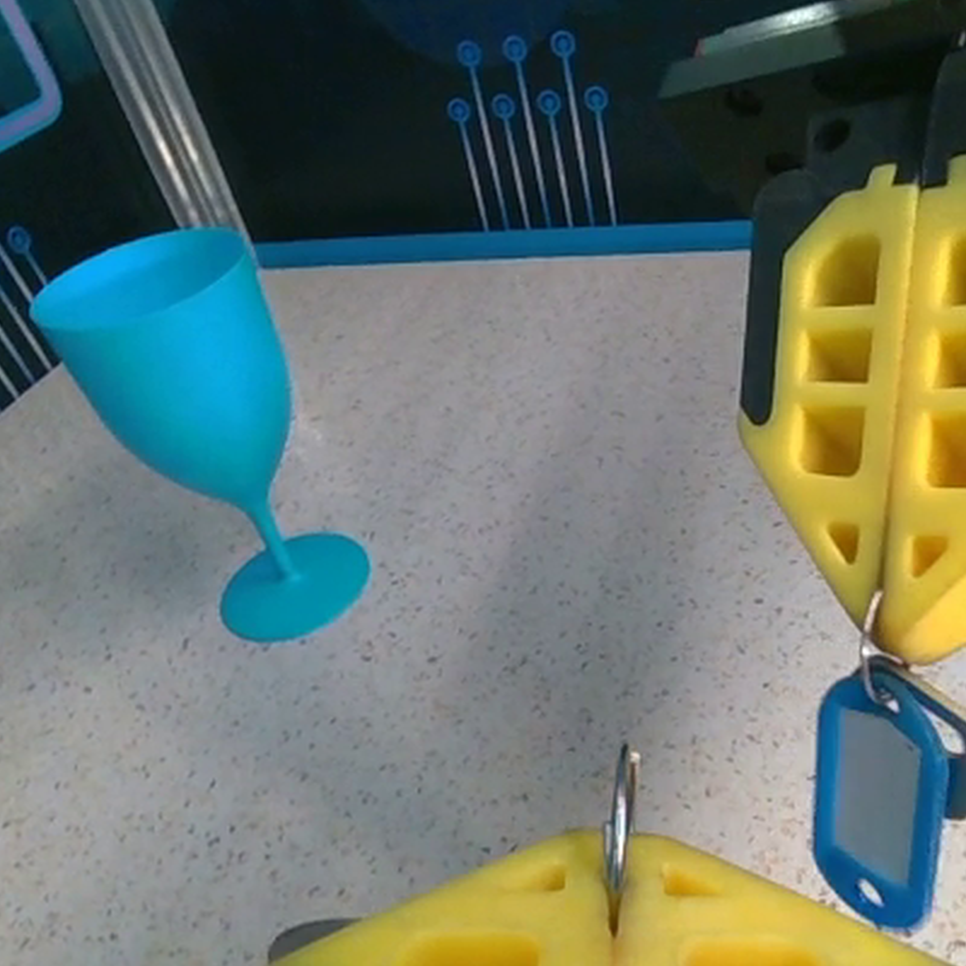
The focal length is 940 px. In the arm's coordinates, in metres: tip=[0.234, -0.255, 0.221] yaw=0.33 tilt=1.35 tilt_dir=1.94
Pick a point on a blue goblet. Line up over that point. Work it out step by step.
Blue goblet: pixel (160, 329)
Where the gripper would land: below the picture
Gap right in the picture: about -0.170 m
Gap up in the picture: about 0.247 m
Picture right, in the arm's axes = (cos(yaw), sin(yaw)) = (cos(0.33), sin(0.33)) = (0.946, 0.324)
Picture up, in the arm's axes = (-sin(yaw), cos(yaw)) = (-0.324, 0.946)
Move = gap right * picture right + gap up * picture up = -0.170 * (0.946, 0.324) + 0.247 * (-0.324, 0.946) = (-0.241, 0.179) m
Target = tip + move = (0.234, -0.255) + (-0.241, 0.179) = (-0.007, -0.076) m
Length of the move = sqrt((-0.241)^2 + 0.179^2) = 0.300 m
Already lined up (within 0.02 m)? 0.300 >= 0.02, so no
